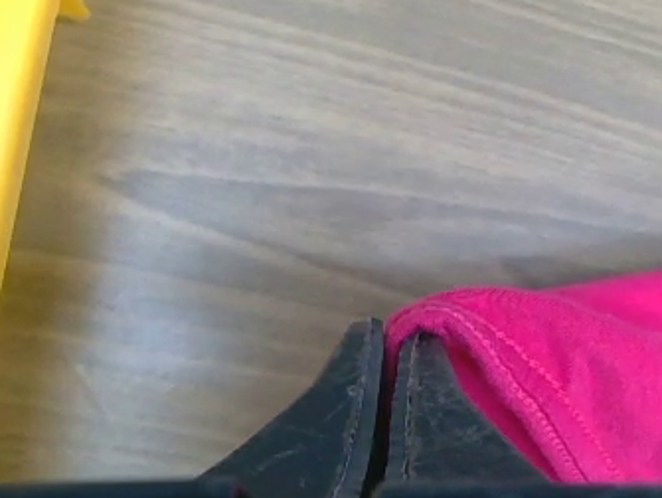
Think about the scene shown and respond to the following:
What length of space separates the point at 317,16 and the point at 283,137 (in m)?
0.039

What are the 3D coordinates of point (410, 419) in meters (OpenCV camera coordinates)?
(0.010, 0.021, 0.095)

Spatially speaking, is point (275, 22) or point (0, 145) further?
point (275, 22)

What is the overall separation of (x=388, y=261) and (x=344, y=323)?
23 millimetres

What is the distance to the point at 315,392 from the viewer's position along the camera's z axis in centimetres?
10.7

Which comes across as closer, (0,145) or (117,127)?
(0,145)

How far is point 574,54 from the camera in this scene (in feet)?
0.809

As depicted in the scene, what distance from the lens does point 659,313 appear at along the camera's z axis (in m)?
0.235

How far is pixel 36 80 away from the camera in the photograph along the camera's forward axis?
6.90 inches

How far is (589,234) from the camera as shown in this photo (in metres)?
0.243

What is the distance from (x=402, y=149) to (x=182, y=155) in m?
0.065

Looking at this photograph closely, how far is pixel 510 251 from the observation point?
23.9 centimetres

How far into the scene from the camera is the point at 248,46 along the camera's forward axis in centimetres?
23.5

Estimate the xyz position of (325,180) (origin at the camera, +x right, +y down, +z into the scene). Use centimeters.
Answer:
(-0.1, -2.0, 23.5)

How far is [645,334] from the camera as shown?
0.227 metres

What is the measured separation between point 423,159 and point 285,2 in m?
0.063

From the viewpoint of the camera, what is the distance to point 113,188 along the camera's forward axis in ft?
0.749

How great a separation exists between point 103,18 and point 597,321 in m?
0.169

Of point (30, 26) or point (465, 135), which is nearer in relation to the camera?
point (30, 26)

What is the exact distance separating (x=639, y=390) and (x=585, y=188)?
0.066 metres

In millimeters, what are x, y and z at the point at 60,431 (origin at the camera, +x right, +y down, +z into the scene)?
(-74, 50, 222)
